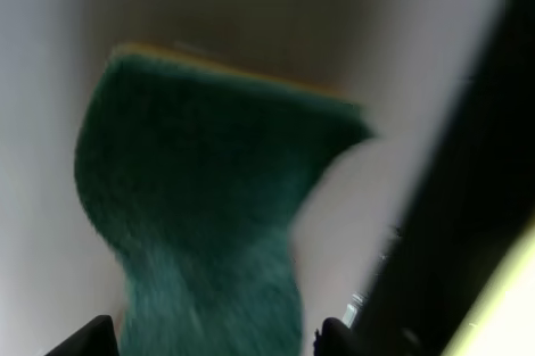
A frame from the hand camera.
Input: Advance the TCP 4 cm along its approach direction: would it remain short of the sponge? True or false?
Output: false
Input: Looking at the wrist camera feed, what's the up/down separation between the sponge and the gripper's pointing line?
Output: That's 4.6 cm up, gripper frame.
